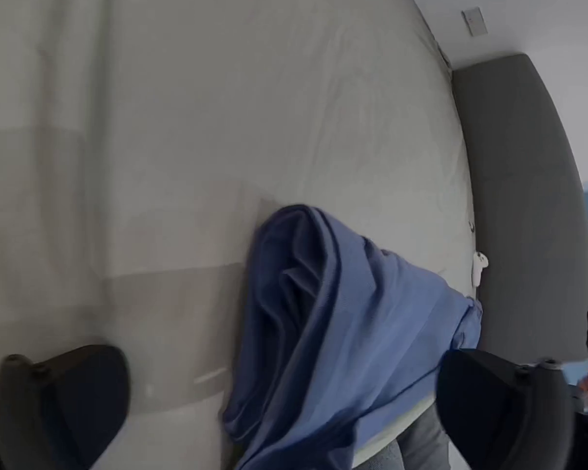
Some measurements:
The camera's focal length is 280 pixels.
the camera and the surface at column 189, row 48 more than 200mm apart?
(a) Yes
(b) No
(b) No
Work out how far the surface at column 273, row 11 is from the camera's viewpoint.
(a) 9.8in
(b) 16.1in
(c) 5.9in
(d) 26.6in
(c) 5.9in
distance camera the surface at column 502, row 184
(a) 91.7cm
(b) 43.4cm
(a) 91.7cm
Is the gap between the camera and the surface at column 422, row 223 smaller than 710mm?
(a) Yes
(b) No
(a) Yes
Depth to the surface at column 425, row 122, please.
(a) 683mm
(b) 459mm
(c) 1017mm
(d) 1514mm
(b) 459mm
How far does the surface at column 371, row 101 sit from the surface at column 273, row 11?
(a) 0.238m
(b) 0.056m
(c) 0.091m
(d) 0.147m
(d) 0.147m
